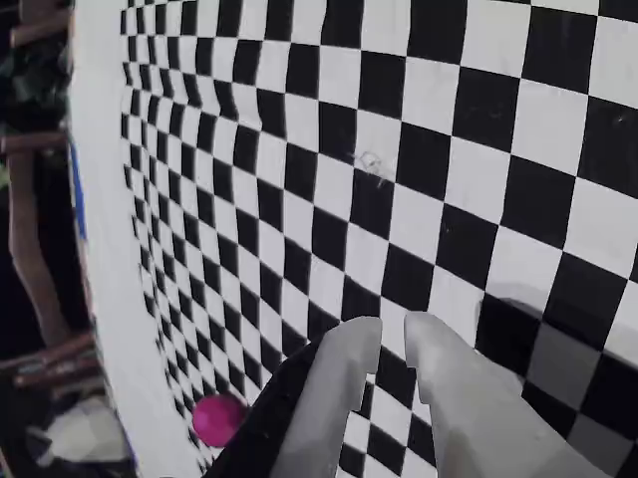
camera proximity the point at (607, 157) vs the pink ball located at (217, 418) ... The point at (607, 157).
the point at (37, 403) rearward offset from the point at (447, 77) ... 97.5 cm.
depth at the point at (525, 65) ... 12.6 cm.
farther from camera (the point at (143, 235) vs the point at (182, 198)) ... The point at (143, 235).
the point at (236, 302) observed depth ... 27.7 cm.
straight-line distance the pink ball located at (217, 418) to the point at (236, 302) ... 7.3 cm.
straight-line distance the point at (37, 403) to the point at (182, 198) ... 120.0 cm.
